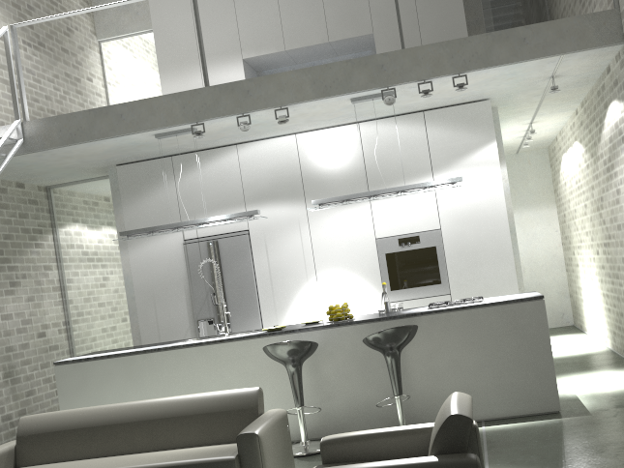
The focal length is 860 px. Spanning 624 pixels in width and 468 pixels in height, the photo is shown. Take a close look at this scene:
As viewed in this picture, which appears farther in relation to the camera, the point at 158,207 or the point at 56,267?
the point at 56,267

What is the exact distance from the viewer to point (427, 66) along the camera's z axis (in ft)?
25.2

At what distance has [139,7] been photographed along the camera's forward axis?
507 inches

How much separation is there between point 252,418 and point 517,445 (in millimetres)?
1917

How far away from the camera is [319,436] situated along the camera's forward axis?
7.35 meters

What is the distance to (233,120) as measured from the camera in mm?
8255

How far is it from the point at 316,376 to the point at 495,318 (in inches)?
63.0

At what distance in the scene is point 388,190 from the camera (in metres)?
7.95

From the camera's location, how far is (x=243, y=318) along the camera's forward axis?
30.9 ft

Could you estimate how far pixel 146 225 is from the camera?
9689 millimetres

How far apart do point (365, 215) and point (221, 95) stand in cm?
217

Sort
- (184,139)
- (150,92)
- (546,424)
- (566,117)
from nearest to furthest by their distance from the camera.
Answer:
(546,424)
(184,139)
(566,117)
(150,92)

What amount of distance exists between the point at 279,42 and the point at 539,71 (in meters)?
4.54

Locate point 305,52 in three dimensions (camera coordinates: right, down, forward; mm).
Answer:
(-93, -2483, 11891)

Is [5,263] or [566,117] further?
[566,117]

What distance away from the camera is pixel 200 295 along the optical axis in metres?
9.51

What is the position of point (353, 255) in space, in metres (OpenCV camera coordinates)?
(0.45, 0.24, 9.26)

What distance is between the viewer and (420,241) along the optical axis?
9.13 meters

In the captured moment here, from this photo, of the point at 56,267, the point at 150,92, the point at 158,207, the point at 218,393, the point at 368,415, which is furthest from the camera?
the point at 150,92

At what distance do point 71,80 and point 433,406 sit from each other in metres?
7.28

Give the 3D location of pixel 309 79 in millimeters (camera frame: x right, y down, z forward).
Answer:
(-26, -1398, 7861)

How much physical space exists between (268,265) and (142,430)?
12.4 feet

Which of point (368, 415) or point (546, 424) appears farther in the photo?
point (368, 415)
